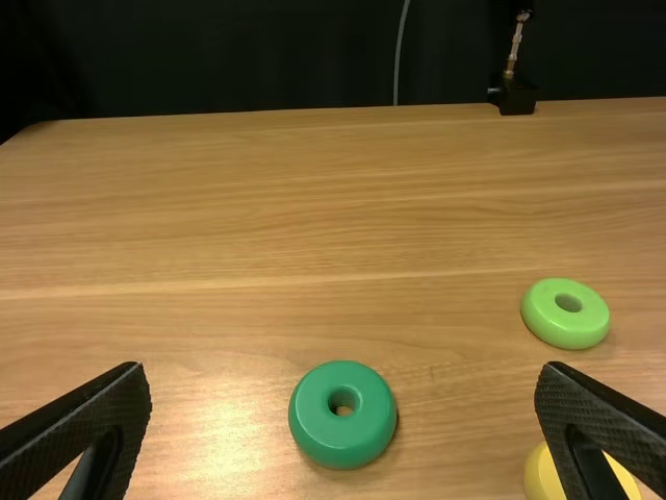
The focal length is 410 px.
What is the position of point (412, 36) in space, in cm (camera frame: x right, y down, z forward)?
(10.8, -29.8, 57.2)

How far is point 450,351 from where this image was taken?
261 millimetres

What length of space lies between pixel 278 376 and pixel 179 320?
88 millimetres

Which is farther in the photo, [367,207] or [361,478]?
[367,207]

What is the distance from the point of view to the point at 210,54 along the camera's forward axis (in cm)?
57.6

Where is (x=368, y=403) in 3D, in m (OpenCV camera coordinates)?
(0.017, 0.082, 0.213)

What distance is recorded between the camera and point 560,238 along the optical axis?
347 millimetres

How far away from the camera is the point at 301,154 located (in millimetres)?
476

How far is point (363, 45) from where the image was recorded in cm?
57.6

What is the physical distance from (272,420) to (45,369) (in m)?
0.154

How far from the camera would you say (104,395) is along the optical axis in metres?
0.070

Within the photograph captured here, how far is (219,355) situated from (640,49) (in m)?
0.710

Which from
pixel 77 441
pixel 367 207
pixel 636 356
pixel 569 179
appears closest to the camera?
pixel 77 441

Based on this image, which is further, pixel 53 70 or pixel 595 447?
pixel 53 70

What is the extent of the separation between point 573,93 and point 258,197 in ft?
1.730

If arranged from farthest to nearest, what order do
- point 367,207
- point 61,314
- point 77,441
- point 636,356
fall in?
point 367,207 → point 61,314 → point 636,356 → point 77,441

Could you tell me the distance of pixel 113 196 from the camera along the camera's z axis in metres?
0.415

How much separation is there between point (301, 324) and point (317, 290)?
0.034 m

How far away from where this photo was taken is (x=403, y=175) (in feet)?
1.422

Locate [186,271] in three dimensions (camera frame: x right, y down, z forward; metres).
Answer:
(-0.120, 0.019, 0.325)

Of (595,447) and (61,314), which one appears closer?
(595,447)

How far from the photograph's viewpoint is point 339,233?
358 mm

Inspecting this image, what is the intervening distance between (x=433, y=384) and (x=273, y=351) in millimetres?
102
